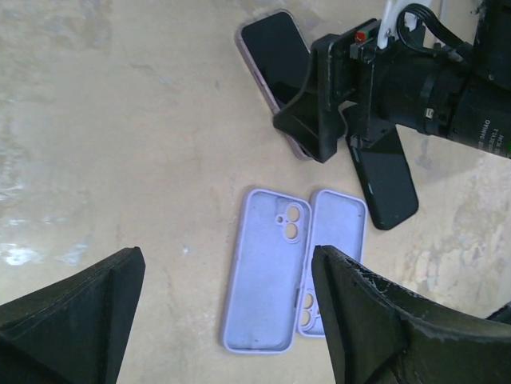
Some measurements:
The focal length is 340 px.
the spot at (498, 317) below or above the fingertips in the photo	below
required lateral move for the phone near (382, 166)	right
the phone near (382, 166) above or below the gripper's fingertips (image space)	above
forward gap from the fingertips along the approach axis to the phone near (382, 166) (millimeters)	216
